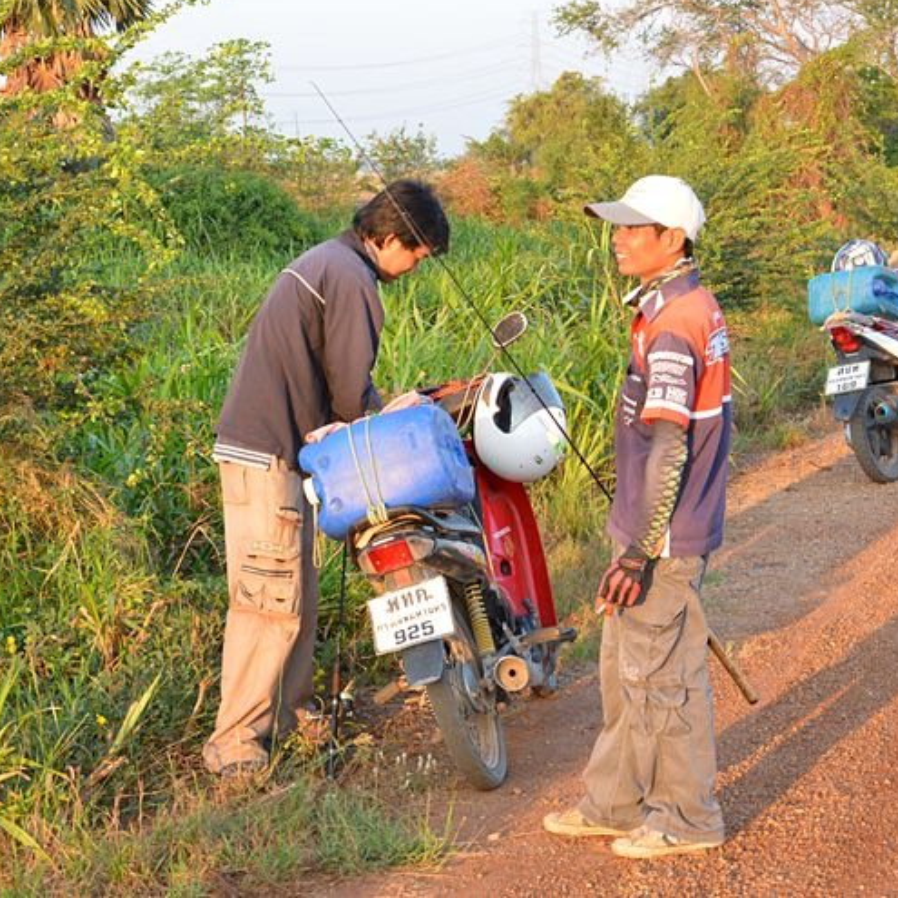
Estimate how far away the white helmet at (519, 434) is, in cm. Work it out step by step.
Endpoints: (512, 373), (512, 482)
Real size ≈ 34.2 cm
Apparent size = 482 - 373 = 109 px
Focal length ≈ 1510 px
Distance = focal length × real size / apparent size = 1510 × 34.2 / 109 = 473.8 cm
